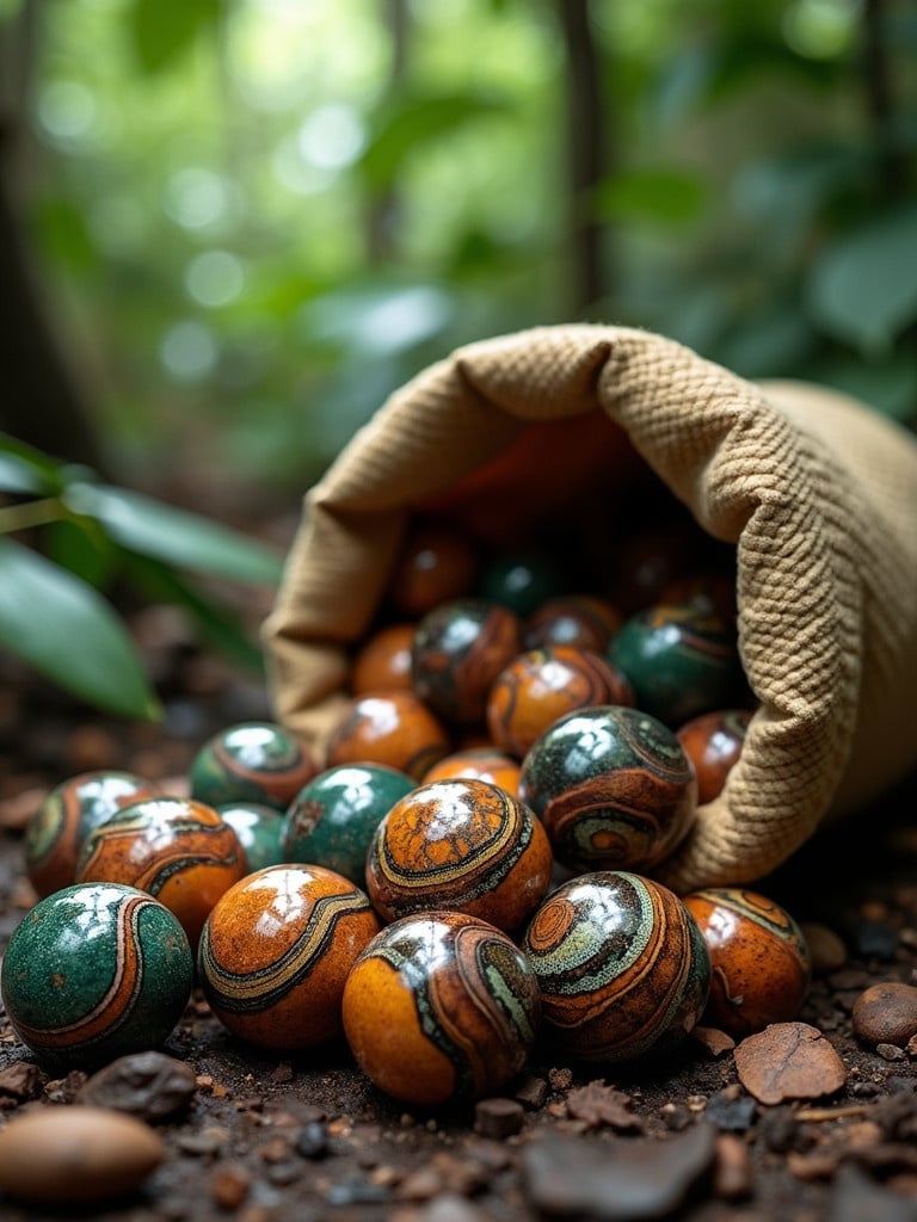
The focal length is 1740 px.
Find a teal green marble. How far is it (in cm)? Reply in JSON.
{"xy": [617, 968], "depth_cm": 16.1}
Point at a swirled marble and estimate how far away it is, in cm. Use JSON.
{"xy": [442, 1010], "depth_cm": 15.3}
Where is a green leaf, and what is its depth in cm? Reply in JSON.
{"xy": [173, 535], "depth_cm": 25.3}
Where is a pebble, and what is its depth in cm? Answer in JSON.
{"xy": [142, 1086], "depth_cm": 15.4}
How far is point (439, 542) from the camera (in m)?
0.227
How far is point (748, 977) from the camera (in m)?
0.171
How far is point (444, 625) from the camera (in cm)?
20.4
